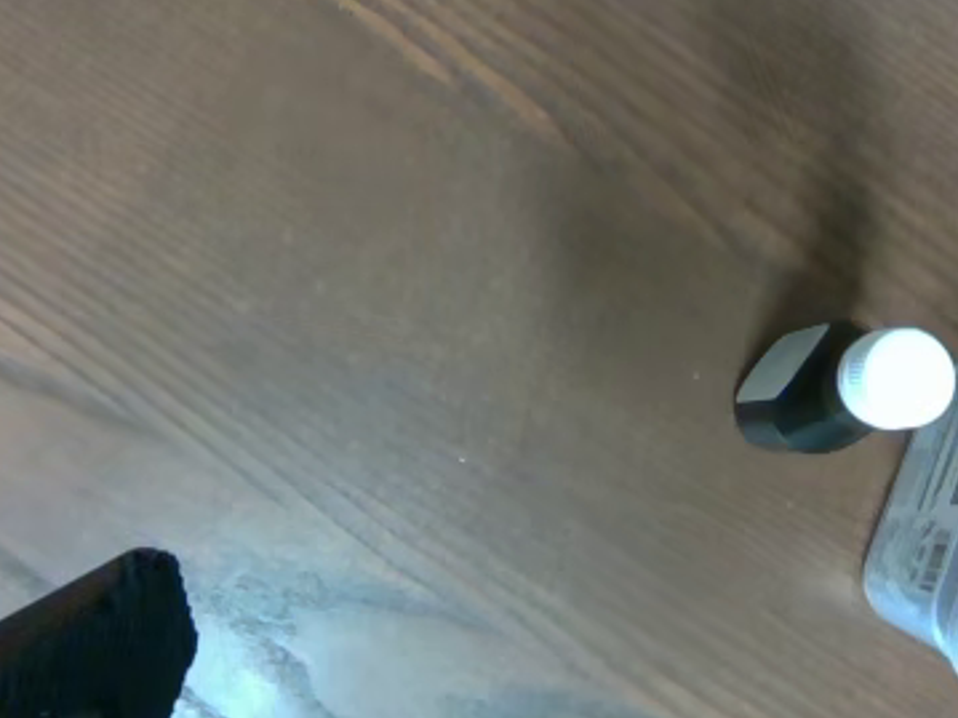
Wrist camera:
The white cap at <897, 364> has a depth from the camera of 10.1 inches.
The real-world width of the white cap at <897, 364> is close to 1.3 inches.
